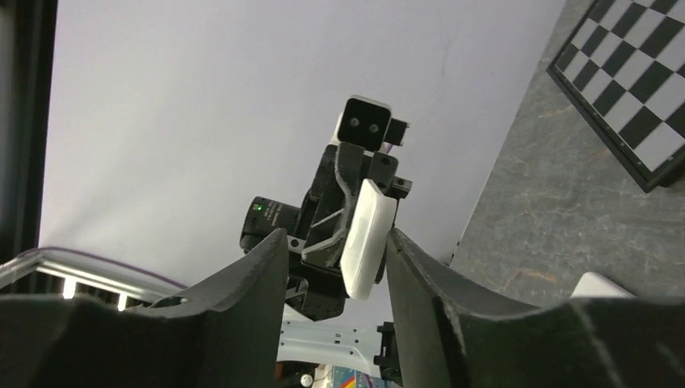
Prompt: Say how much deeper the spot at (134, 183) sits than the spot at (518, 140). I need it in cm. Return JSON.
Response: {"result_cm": 18}

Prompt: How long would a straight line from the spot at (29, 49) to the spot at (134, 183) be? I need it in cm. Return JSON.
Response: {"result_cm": 34}

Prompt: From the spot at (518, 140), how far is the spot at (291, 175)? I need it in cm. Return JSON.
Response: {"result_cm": 46}

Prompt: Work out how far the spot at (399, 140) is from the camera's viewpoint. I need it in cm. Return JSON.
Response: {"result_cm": 32}

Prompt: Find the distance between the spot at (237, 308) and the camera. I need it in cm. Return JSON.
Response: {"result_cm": 7}

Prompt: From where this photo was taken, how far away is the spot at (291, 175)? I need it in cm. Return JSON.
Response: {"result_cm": 78}

